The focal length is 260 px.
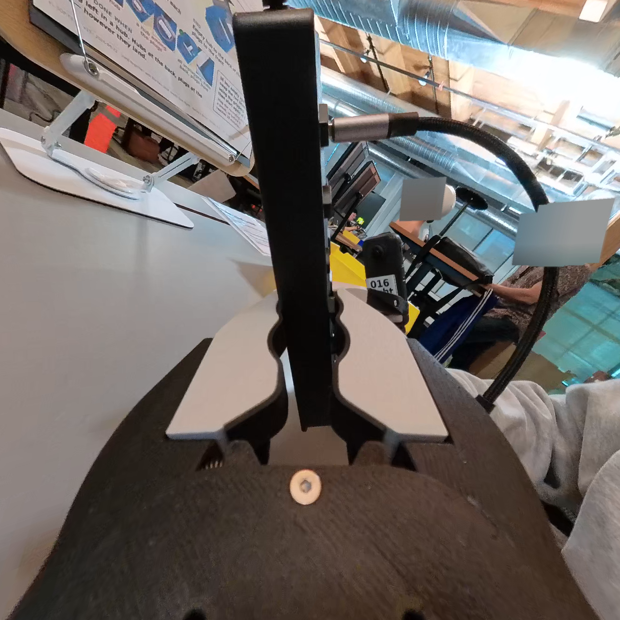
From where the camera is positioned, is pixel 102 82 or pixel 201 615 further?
pixel 102 82

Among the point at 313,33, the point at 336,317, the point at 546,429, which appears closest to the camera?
the point at 313,33

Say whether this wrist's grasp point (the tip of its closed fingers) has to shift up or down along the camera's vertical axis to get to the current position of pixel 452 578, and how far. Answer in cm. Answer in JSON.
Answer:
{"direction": "down", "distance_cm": 5.0}

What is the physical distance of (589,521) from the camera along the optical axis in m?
0.225

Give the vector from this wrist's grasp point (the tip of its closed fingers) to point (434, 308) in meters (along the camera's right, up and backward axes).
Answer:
(0.811, -0.001, -1.551)

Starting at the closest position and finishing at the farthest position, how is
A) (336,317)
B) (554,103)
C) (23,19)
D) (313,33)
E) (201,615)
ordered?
(201,615)
(313,33)
(336,317)
(23,19)
(554,103)

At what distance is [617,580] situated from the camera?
0.187 meters

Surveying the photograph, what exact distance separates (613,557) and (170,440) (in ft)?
1.096

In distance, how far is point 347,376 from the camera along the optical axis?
0.259 feet

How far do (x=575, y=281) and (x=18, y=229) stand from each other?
255.0 centimetres

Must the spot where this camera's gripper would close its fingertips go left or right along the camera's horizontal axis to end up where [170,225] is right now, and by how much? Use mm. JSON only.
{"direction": "left", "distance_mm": 228}

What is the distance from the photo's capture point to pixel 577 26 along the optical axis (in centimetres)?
181.2

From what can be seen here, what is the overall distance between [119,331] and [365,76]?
658.8 cm

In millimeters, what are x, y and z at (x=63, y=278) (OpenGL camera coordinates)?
(-202, 26, -213)

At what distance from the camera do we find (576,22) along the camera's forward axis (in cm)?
181.7

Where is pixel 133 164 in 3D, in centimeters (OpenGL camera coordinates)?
(-219.6, 180.7, -323.1)

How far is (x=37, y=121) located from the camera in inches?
99.40

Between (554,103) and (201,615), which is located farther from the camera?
(554,103)

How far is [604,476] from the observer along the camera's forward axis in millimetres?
238

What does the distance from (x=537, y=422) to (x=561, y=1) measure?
12.709ft

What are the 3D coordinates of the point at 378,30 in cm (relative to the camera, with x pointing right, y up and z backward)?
(69.9, 286.2, -266.3)

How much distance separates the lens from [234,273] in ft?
1.397

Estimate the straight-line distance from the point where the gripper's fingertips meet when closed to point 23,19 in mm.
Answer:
351

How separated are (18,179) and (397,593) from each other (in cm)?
45.7

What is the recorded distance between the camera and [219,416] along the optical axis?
6.7cm

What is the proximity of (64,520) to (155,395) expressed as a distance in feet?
0.313

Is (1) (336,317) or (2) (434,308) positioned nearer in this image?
(1) (336,317)
